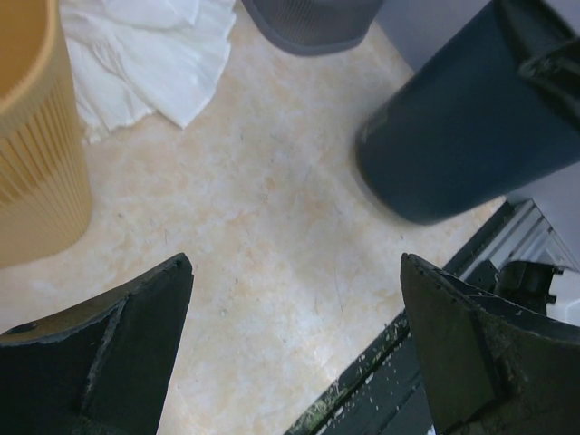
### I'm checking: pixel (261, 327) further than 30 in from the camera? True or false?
false

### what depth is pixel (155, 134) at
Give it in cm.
about 48.7 cm

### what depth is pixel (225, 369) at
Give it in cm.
about 43.3 cm

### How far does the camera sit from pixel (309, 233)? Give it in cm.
about 53.0 cm

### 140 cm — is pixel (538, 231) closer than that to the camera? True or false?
true

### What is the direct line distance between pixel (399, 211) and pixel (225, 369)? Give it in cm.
about 35.3 cm

